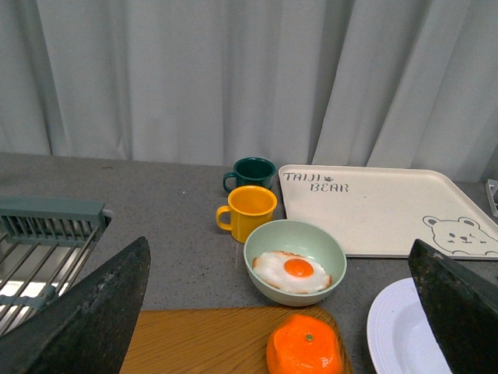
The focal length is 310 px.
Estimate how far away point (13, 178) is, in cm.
63.0
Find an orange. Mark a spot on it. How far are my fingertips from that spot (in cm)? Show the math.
Where the fingertips would meet: at (280, 248), depth ≈ 10.2 cm
Orange: at (303, 344), depth ≈ 29.1 cm
Forward = object depth - fingertip depth = 29.1 - 10.2 = 18.9 cm
Right of the fingertips ≈ 4.2 cm
Down from the fingertips ≈ 12.6 cm
Distance = √(forward² + right² + down²) = √(18.9² + 4.2² + 12.6²) = 23.1 cm
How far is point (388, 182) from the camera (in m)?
0.678
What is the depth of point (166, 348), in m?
0.333
